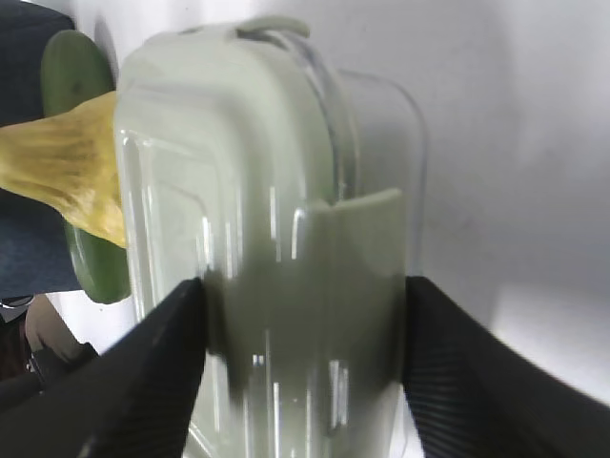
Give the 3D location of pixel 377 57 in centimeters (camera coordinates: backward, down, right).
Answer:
(-14.5, -4.7, 2.2)

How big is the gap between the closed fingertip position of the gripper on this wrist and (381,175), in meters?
0.051

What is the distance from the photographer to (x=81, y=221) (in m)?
0.211

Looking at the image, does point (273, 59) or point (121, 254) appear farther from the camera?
point (121, 254)

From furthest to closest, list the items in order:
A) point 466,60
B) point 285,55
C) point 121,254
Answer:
point 121,254 > point 466,60 > point 285,55

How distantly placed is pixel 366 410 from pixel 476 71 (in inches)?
3.45

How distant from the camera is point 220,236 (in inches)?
3.99

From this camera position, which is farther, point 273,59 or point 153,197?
point 153,197

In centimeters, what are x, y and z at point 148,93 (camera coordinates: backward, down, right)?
(-12.1, -3.0, -4.1)

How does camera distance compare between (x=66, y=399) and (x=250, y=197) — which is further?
(x=250, y=197)

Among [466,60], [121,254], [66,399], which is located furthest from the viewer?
[121,254]

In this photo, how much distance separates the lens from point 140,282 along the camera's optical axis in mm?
153

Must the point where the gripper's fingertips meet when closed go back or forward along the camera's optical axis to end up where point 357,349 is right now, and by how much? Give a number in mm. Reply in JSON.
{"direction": "back", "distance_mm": 25}

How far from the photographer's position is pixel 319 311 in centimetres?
9.2

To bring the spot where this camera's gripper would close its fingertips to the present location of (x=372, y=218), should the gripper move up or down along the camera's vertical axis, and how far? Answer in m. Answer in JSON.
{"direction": "up", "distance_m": 0.024}

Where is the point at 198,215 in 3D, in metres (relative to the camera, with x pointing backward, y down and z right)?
(-0.111, 0.001, -0.026)

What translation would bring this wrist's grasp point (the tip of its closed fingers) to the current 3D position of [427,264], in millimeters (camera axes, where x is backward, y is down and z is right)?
(-24, -9, 38)

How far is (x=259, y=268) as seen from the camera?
94 millimetres

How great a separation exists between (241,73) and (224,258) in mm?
38

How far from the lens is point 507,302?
0.417 ft

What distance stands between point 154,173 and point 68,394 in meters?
0.069

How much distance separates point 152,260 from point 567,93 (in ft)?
0.391

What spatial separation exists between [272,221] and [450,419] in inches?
1.92

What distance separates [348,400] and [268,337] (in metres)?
0.022

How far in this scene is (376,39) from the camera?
144 mm

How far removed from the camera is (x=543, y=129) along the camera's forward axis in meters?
0.112

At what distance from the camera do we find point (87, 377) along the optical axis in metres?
0.075
